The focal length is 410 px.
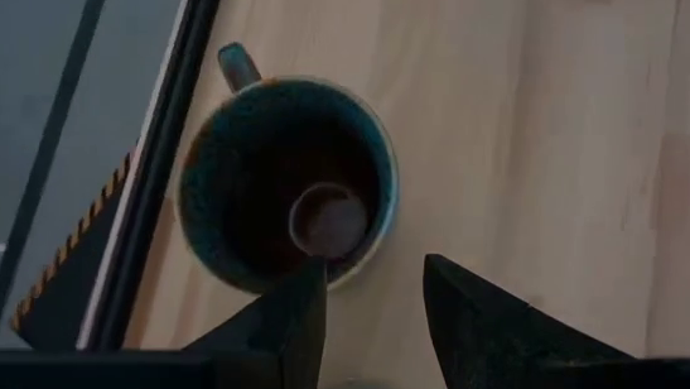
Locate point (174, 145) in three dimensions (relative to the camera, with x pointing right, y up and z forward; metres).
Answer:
(-0.146, 0.041, 0.350)

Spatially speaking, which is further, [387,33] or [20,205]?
[20,205]

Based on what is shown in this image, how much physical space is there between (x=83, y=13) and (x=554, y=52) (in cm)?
172.3

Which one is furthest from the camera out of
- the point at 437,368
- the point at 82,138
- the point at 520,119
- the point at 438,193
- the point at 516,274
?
the point at 82,138

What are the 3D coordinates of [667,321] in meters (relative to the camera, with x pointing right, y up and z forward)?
(0.224, -0.088, 0.278)

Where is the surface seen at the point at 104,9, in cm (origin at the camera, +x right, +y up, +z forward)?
(-88.2, 67.7, 149.6)

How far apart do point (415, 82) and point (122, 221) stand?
25.2cm

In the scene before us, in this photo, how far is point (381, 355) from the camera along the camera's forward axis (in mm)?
257

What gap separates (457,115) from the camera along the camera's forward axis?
0.933 ft

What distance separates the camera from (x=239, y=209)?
0.721 ft

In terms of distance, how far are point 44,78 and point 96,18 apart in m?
0.30

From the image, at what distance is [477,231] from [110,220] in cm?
28.7

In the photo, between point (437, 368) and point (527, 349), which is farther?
point (437, 368)

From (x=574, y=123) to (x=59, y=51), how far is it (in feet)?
5.97

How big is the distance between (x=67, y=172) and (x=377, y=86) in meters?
1.40

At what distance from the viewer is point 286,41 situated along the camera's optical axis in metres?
0.32

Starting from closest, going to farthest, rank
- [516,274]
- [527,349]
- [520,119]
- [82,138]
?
[527,349] < [516,274] < [520,119] < [82,138]

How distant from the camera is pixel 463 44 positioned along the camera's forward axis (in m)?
0.29

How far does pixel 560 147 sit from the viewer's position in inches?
12.36

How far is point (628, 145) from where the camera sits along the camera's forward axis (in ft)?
1.01

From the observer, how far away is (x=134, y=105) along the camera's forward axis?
135.7 cm

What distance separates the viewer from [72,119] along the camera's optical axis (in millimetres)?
1387

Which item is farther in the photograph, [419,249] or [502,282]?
[502,282]
